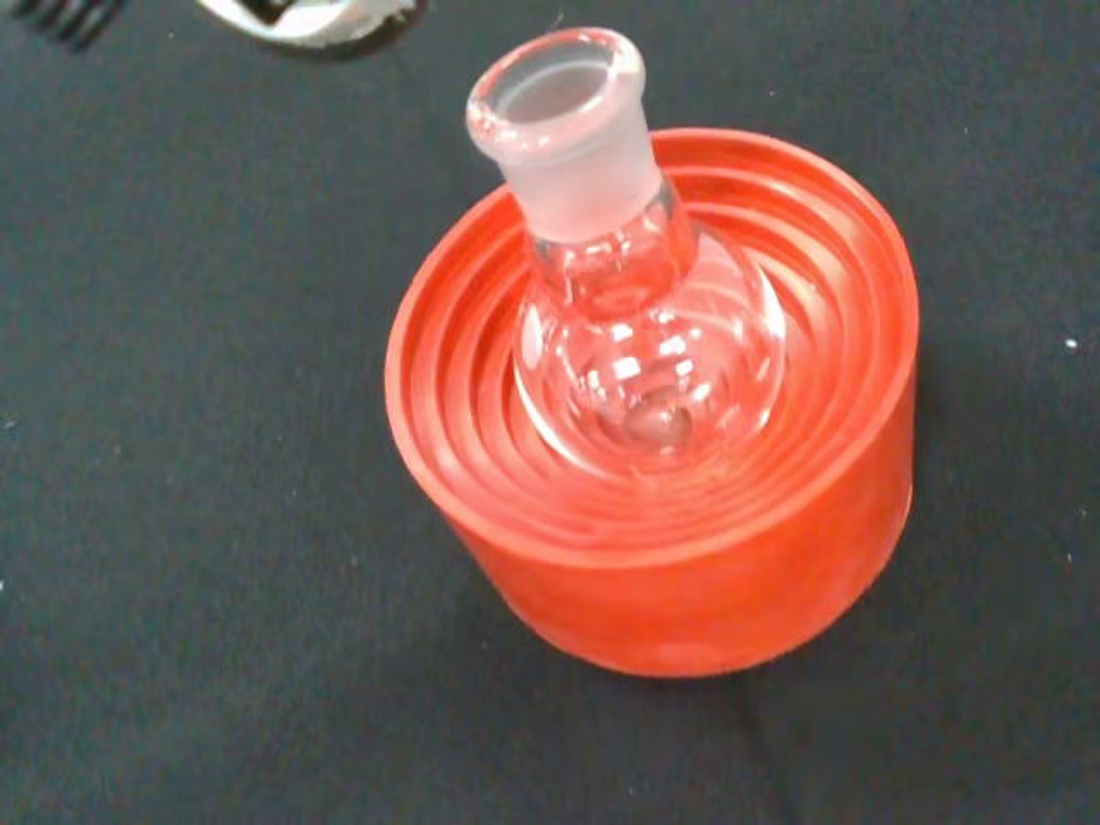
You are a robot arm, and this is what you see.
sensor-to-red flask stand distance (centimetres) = 17
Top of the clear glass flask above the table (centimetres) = 10
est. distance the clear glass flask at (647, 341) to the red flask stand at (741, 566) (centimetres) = 4
